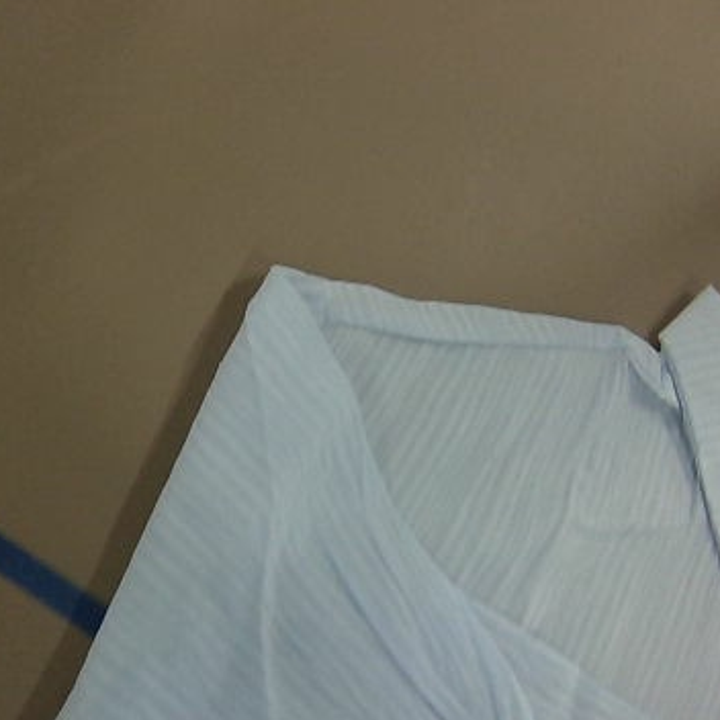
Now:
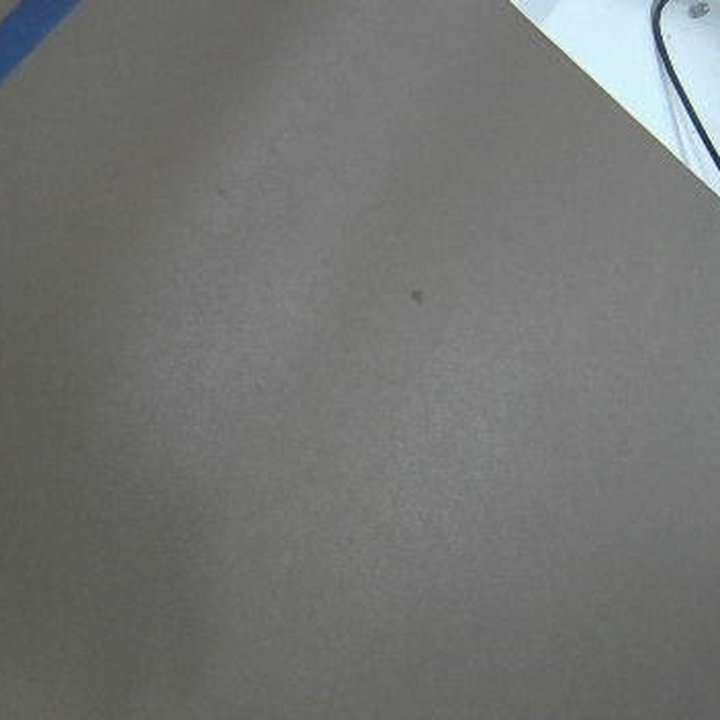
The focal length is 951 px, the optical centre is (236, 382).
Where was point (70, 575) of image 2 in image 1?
[158, 66]
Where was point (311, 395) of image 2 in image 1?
out of view
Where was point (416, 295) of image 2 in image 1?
out of view
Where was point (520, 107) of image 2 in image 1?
out of view
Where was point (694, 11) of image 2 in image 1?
out of view
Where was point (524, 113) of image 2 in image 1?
out of view
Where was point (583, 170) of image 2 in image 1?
out of view
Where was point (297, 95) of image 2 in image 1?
out of view
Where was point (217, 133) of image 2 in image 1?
out of view
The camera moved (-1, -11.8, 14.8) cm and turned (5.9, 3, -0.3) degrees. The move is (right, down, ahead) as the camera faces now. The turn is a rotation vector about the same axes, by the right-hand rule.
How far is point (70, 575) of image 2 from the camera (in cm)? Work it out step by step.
Same point in image 1: (158, 66)
Lens distortion: small
Corrected for the turn = (158, 66) rotated by (-5.9, -3, 0.3) degrees = (112, 170)
Parallax in y = 170 - 575 = -405 px
Pixels from centre = 170 - 382 = -212 px
Depth = (focal length * move down - pixels from centre * move ahead) / parallax = (951 * (-11.8) - (-212) * 14.8) / (-405) = (-11221.8 - (-3137.6)) / (-405) = -8084.2 / (-405) = 20.0 cm
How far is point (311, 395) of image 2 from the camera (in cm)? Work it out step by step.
Same point in image 1: out of view, so can't triangulate
Depth: about 23.7 cm
